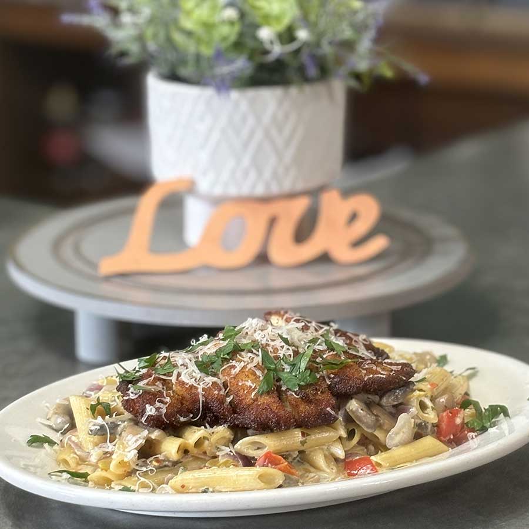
> How far off is the white ceramic planter near x=244, y=140 from whoever took this picture (inches)?
43.9
> Whats the length of the pasta dish near x=264, y=414
Answer in inches.
9.6
> Let me check the distance from the wooden cake stand near x=226, y=292 to the pasta dish near x=264, y=414. Answer in inches.
10.6
> How long would the penne pasta near x=227, y=479 be if I held it up to a ruler (inches)?
2.2
> Give an estimate of the overall length of the white ceramic planter near x=244, y=140. Answer in inches.
5.3
> Which object is longer along its longest side, the wooden cake stand near x=226, y=292 or the breaded chicken cutlet near x=261, y=377?
wooden cake stand
> For a two-finger grasp, how wide is the penne pasta near x=227, y=479 (inches)?
0.4
